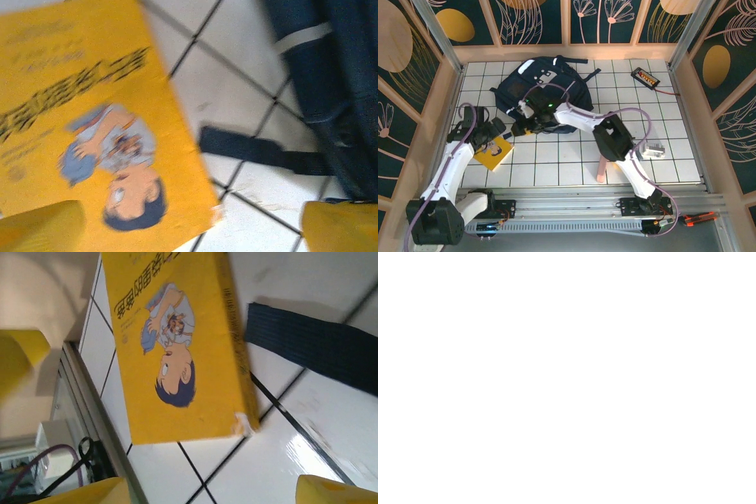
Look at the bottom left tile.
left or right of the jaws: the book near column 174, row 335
left

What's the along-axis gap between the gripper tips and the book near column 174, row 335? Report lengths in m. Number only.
0.136

